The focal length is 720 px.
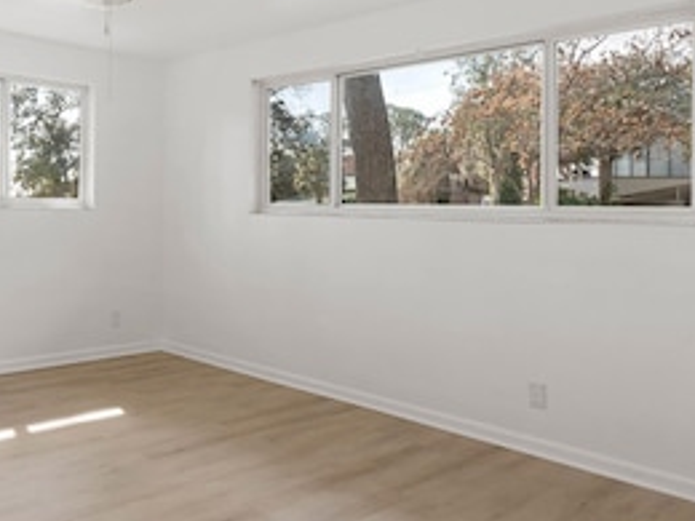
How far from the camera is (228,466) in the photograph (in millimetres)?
3421

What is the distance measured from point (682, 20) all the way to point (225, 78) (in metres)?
3.01

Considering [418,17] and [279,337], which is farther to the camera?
[279,337]

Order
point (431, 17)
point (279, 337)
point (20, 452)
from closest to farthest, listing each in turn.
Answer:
1. point (20, 452)
2. point (431, 17)
3. point (279, 337)

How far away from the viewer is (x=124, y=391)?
4.57 m

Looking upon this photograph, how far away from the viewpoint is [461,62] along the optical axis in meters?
4.34

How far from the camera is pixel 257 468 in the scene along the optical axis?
342 cm

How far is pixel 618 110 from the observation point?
12.5 ft

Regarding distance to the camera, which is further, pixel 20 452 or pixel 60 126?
pixel 60 126

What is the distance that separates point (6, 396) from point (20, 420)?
53 cm

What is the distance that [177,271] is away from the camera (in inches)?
227

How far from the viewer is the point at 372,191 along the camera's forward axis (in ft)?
15.7

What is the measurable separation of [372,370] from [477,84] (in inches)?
70.7

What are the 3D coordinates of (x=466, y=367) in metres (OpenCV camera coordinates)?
(0.59, 0.56, 4.20)

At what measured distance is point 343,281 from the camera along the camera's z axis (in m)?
4.71

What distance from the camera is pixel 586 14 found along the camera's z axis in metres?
3.70

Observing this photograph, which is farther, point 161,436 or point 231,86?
point 231,86

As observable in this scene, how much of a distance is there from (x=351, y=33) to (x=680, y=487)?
297cm

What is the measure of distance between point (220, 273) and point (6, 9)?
7.95 feet

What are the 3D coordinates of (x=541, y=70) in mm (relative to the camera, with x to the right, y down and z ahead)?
(979, -1019, 4024)

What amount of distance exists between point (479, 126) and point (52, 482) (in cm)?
292

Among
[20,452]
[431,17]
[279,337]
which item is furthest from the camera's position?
[279,337]

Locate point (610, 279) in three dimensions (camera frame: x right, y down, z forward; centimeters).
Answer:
(118, 7, 372)
